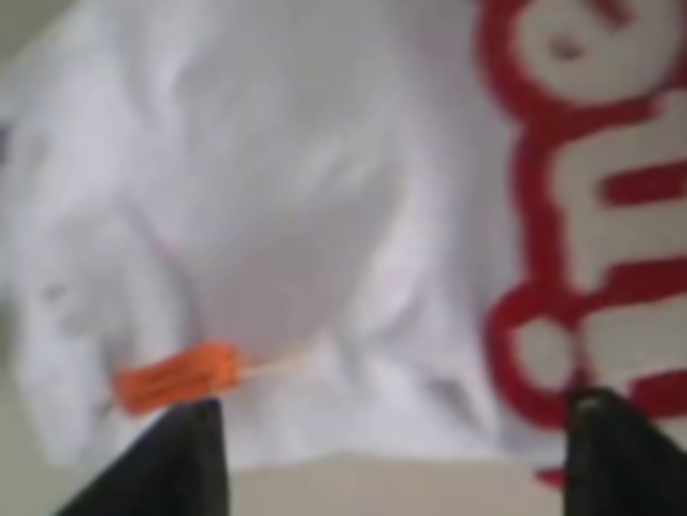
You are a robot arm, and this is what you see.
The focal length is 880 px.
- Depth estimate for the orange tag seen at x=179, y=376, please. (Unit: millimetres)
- About 246 mm.
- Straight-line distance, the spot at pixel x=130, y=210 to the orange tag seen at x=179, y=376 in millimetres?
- My estimate is 56 mm.
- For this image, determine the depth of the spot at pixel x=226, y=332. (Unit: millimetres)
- I'd estimate 263 mm.
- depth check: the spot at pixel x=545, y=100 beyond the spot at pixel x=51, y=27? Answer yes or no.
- no
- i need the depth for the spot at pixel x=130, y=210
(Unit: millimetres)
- Its depth is about 270 mm.
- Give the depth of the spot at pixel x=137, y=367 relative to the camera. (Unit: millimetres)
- I'd say 262 mm.
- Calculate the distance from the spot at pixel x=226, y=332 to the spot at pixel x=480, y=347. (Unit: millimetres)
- Approximately 75 mm.
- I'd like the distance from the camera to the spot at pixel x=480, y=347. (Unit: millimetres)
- About 238 mm from the camera.
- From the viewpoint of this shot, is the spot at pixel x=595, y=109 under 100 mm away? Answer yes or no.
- no
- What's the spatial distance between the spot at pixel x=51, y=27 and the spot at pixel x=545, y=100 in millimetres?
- Straight line: 147 mm.
